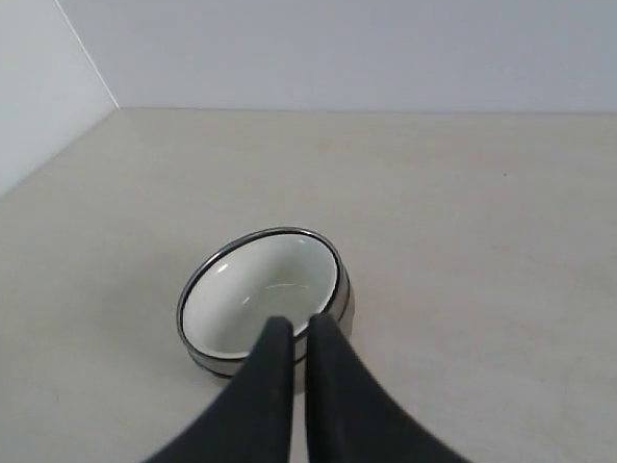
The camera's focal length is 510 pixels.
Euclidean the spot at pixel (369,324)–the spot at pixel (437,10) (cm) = 36.2
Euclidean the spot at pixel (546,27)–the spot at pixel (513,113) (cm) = 11.2
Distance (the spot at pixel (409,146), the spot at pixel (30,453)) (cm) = 52.1
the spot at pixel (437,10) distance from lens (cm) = 57.6
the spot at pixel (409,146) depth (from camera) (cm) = 65.4
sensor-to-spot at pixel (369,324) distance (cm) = 45.9
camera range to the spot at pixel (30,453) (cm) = 46.3
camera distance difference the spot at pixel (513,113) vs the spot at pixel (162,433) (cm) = 18.2
